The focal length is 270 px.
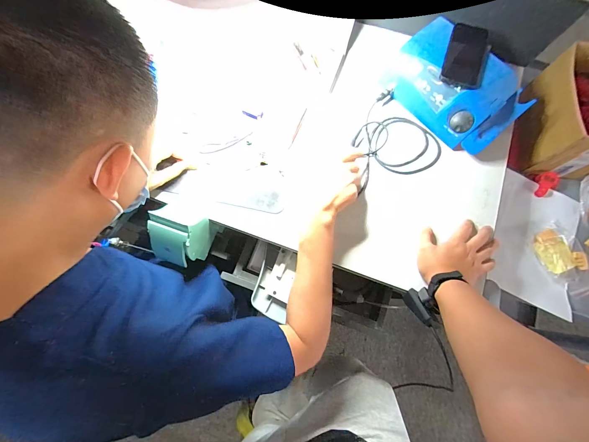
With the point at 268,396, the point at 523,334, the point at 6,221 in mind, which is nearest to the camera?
the point at 6,221

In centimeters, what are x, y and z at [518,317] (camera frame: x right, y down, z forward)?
(79.1, 34.0, 96.3)

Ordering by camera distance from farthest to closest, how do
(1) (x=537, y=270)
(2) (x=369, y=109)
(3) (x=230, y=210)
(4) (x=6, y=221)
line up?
(1) (x=537, y=270) → (2) (x=369, y=109) → (3) (x=230, y=210) → (4) (x=6, y=221)

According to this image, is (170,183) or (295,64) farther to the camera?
(295,64)

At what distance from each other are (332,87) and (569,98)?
0.517m

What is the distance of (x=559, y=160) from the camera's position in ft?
2.134

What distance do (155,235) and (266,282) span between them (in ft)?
0.782

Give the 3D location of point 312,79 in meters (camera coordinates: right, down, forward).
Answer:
(0.042, -0.336, 0.643)

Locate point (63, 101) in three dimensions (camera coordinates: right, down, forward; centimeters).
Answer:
(-16.7, -8.7, 19.6)

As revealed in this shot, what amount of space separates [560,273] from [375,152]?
0.537m

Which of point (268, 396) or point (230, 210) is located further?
point (268, 396)

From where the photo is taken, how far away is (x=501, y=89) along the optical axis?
55.5 cm

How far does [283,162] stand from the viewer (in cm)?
57.1

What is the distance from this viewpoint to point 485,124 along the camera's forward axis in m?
0.566

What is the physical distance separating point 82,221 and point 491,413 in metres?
0.419

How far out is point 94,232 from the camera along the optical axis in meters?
0.292

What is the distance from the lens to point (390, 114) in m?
0.609

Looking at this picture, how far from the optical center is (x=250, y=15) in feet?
2.009

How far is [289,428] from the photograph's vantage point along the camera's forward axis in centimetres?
54.7

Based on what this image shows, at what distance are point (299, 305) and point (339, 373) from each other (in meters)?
0.443

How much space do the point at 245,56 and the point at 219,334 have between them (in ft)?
2.015

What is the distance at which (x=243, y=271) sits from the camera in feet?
2.090

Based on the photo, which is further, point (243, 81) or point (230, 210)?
point (243, 81)
